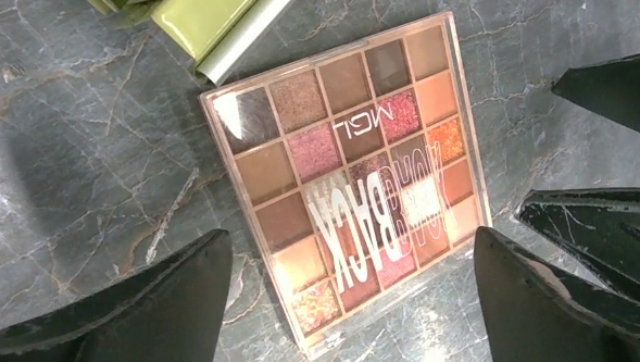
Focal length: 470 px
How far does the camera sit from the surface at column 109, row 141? Approximately 146mm.
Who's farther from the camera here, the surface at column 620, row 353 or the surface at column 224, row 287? The surface at column 224, row 287.
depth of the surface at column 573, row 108 Approximately 236mm.
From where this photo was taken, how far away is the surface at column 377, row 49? Approximately 173mm.
